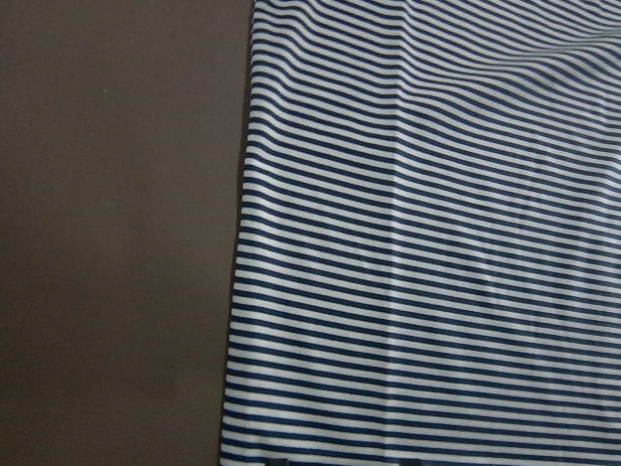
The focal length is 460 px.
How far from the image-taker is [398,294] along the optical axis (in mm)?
246

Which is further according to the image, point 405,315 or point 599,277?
point 599,277

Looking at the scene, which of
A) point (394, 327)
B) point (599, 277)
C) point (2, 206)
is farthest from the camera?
point (599, 277)

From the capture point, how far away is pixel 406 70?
0.270m

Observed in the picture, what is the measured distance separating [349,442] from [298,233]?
0.350 ft

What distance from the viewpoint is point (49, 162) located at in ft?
0.688

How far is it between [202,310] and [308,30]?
159mm

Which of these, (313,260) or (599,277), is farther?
(599,277)

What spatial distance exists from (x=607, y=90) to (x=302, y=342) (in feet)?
0.872

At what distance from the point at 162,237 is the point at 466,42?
21.3 centimetres

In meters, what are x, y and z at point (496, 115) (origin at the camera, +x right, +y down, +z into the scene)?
(0.113, -0.071, 0.281)

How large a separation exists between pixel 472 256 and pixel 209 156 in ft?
0.506

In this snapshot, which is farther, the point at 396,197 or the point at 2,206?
the point at 396,197

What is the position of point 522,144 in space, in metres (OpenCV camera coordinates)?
(0.130, -0.054, 0.283)

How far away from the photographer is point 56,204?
0.682 ft

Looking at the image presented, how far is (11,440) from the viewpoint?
7.47 inches

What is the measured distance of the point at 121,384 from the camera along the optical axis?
0.671ft

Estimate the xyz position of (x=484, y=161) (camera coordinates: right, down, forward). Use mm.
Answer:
(103, -43, 275)

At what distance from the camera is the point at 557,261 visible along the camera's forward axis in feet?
0.915

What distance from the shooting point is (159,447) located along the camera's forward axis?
0.205 meters

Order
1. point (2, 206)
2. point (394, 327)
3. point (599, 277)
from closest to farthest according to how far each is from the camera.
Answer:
point (2, 206), point (394, 327), point (599, 277)

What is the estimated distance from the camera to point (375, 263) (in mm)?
245

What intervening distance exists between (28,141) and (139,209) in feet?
0.185
